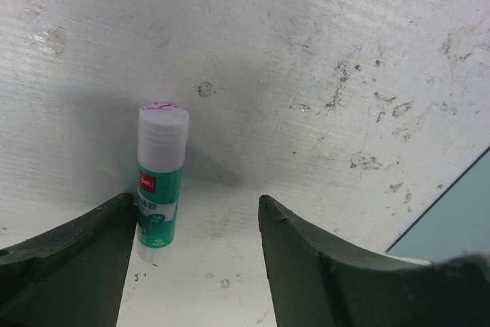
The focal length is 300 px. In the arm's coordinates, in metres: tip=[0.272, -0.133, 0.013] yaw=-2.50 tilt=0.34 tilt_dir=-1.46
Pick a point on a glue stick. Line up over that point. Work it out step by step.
Glue stick: at (163, 118)
Where the gripper would land: (193, 191)
Offset right in the picture: about -0.012 m
Offset up in the picture: about 0.049 m
Picture right, in the arm's axes = (cos(yaw), sin(yaw)) = (cos(-2.50), sin(-2.50)) = (-0.801, -0.598)
Picture up, in the arm's axes = (-sin(yaw), cos(yaw)) = (0.598, -0.801)
Move = offset right * picture right + offset up * picture up = -0.012 * (-0.801, -0.598) + 0.049 * (0.598, -0.801) = (0.039, -0.032) m
New position = tip + move = (0.272, -0.133) + (0.039, -0.032) = (0.311, -0.165) m
Length of the move = sqrt(0.039^2 + (-0.032)^2) = 0.050 m
Lined up before the move (within 0.02 m)? 0.050 >= 0.02, so no
